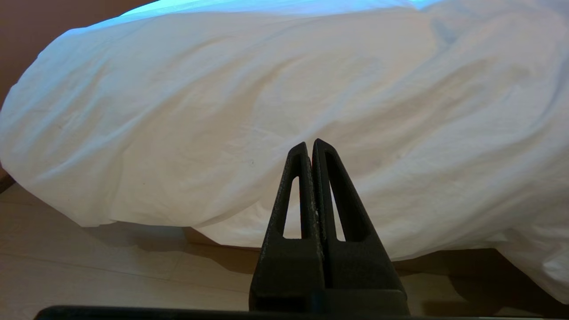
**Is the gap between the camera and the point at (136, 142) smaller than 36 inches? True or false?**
True

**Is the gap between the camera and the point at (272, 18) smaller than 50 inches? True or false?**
True

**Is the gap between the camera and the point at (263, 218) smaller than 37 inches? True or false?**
True

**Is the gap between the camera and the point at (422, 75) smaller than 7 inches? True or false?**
False

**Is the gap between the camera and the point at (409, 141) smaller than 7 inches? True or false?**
False

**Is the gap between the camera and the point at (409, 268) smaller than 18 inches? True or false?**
False

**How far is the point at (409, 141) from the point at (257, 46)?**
Going straight from the point at (409, 141) to the point at (257, 46) covers 11.7 inches.

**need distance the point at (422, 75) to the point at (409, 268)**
Taking depth into account, the point at (422, 75) and the point at (409, 268) are 21.5 inches apart.

